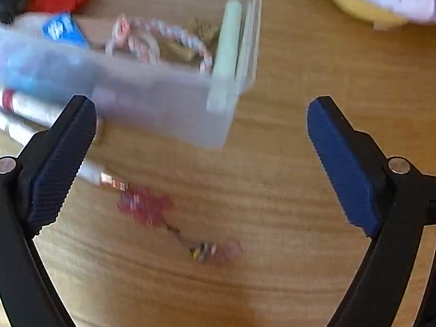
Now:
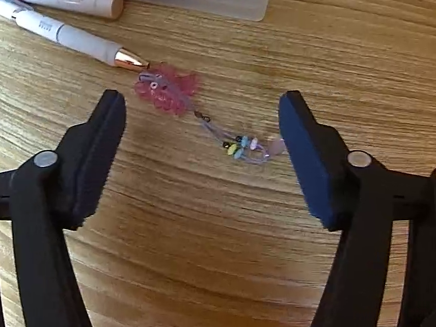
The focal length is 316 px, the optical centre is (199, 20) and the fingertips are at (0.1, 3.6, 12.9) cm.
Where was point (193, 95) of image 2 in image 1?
[165, 211]
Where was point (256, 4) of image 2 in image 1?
[219, 132]
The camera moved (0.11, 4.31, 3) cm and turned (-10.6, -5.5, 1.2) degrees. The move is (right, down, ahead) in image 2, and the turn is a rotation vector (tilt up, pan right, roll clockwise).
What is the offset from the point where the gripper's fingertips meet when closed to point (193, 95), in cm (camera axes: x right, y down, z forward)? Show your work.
In image 1: (165, 211)
Lens distortion: too large to triangulate
Depth by eye ≈ 14.1 cm
Right of the camera = (x − centre x) × depth ÷ focal length = (193 − 199) × 14.1 ÷ 316 = -0.3 cm
Down from the camera = (y − centre y) × depth ÷ focal length = (95 − 20) × 14.1 ÷ 316 = 3.3 cm
From the fingertips = (right, down, depth) − fingertips = (-0.3, 3.3, 14.1) − (0.1, 3.6, 12.9) = (-0.4, -0.3, 1.2) cm
Between the fingers? maybe
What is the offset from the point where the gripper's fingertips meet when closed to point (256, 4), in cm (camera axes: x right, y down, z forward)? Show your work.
In image 1: (219, 132)
Lens distortion: too large to triangulate
Depth by eye ≈ 15.4 cm
Right of the camera = (x − centre x) × depth ÷ focal length = (256 − 199) × 15.4 ÷ 316 = 2.8 cm
Down from the camera = (y − centre y) × depth ÷ focal length = (4 − 20) × 15.4 ÷ 316 = -0.8 cm
From the fingertips = (right, down, depth) − fingertips = (2.8, -0.8, 15.4) − (0.1, 3.6, 12.9) = (2.7, -4.4, 2.5) cm
Between the fingers? no
